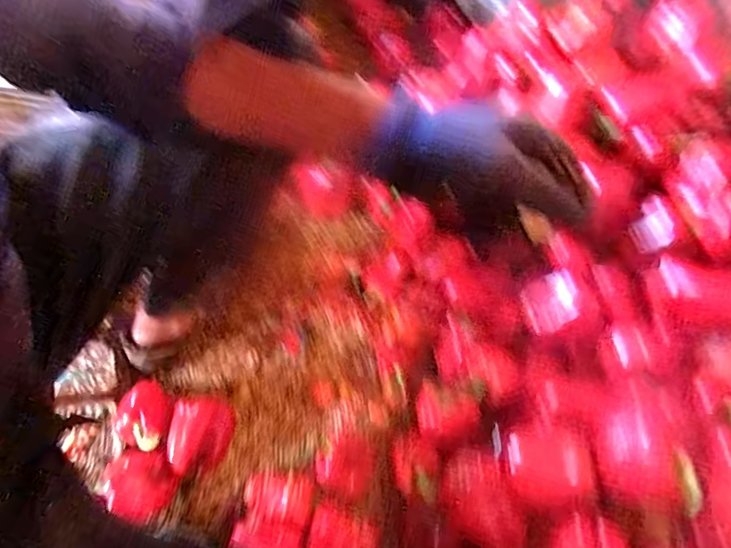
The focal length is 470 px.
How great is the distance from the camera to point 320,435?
2.312 feet

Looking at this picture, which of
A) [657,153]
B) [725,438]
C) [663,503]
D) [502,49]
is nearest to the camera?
[663,503]

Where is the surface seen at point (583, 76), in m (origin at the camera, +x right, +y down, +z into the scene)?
(0.364, -0.335, 0.848)

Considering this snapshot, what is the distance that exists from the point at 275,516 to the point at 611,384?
0.477 m

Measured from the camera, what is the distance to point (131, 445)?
2.061ft

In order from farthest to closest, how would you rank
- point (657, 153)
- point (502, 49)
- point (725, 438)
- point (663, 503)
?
1. point (502, 49)
2. point (657, 153)
3. point (725, 438)
4. point (663, 503)

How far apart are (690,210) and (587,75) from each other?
11.79 inches

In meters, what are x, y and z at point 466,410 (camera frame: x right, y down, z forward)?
(0.141, 0.195, 0.698)

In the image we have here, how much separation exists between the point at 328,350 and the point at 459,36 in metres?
0.718

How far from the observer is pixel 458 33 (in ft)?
3.373

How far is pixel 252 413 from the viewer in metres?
0.715

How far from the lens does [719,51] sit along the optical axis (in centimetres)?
90.3

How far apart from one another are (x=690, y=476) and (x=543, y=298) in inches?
11.01

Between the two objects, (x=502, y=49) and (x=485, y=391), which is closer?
(x=485, y=391)

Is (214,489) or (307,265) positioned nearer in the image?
(214,489)

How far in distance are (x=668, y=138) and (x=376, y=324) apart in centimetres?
53.4

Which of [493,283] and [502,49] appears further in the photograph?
[502,49]

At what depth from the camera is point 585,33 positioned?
85.8 centimetres

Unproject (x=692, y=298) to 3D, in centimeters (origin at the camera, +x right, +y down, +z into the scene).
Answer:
(43.8, 3.3, 69.5)

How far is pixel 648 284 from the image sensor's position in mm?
717

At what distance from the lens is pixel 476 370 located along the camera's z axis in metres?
0.717

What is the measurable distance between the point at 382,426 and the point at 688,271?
1.562 ft

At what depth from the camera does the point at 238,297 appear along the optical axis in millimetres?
794
